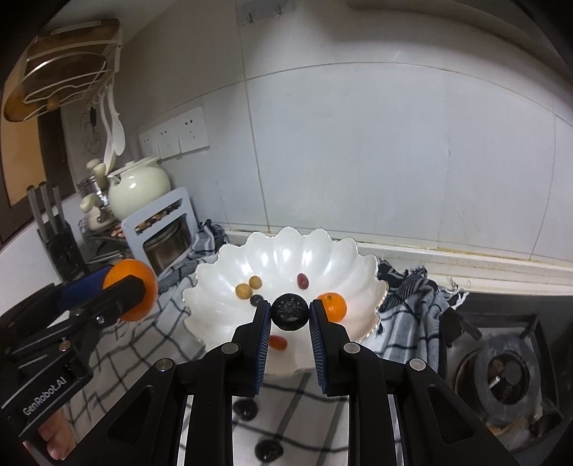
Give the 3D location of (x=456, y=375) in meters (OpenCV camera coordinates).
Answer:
(0.204, 0.158, 0.177)

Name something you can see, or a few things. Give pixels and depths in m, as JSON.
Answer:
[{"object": "smaller mandarin", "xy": [333, 307], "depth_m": 0.277}, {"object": "white scalloped bowl", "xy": [229, 287], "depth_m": 0.356}, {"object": "checked cloth", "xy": [405, 308], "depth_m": 0.280}]

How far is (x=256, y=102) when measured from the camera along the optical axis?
1.051 feet

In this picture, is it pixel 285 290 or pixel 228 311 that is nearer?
pixel 228 311

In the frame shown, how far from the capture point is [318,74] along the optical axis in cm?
26.1

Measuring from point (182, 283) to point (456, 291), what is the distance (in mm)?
492

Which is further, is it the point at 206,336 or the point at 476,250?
the point at 476,250

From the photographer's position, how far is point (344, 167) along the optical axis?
1.101ft

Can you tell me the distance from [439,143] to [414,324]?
0.271 m

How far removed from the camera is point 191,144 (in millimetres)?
407

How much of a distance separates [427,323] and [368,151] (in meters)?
0.261

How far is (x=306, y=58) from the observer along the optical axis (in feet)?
0.822

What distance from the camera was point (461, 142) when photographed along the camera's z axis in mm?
233

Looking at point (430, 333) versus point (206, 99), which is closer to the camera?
point (430, 333)

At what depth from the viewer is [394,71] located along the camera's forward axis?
0.217m

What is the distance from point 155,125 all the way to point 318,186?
42.7 centimetres

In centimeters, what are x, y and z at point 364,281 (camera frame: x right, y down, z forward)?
(11.0, 5.2, 31.2)

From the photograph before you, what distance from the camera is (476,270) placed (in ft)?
1.007
